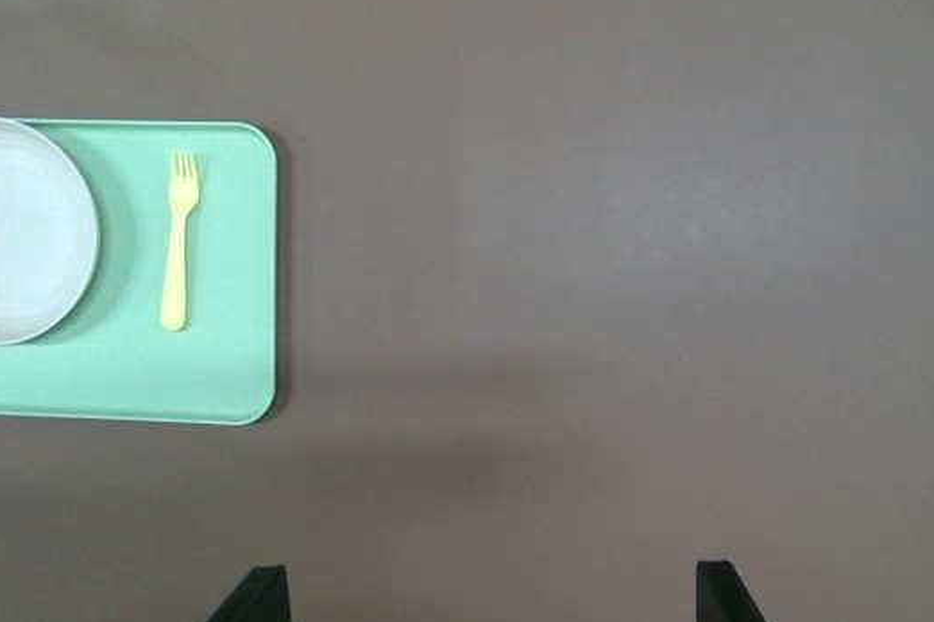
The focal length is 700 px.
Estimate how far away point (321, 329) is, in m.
0.61
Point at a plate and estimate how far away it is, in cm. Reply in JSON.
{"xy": [27, 202], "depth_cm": 61.3}
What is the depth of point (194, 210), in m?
0.61
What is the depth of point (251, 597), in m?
0.13
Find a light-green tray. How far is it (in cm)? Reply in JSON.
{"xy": [108, 363], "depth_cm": 62.1}
